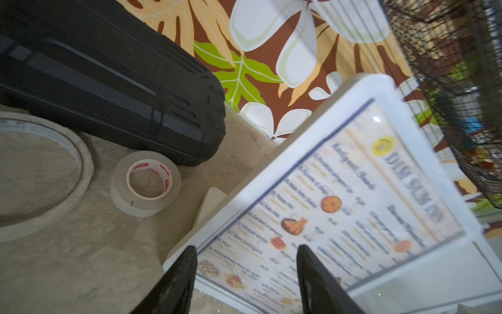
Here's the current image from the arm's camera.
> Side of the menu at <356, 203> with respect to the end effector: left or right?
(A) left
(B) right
B
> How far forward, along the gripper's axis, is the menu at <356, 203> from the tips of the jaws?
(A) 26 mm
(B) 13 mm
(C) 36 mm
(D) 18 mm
C
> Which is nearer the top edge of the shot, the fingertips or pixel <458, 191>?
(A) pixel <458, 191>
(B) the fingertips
A
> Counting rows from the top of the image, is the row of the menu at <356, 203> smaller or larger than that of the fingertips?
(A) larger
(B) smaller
B
